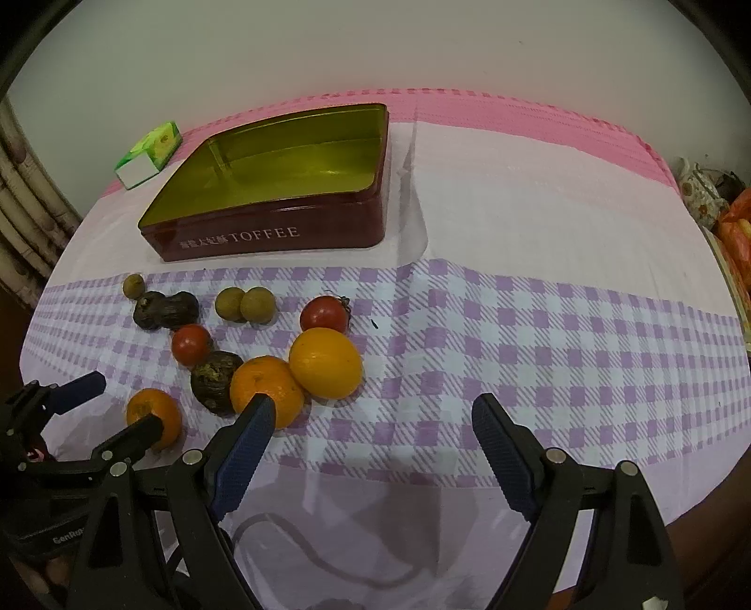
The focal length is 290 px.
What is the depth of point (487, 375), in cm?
15.7
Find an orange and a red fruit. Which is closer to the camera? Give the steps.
Orange: at (267, 376), depth ≈ 14.2 cm
Red fruit: at (324, 312), depth ≈ 16.4 cm
Comparison: 14.2 < 16.4
Answer: orange
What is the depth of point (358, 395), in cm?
16.1
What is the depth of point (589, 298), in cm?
17.3
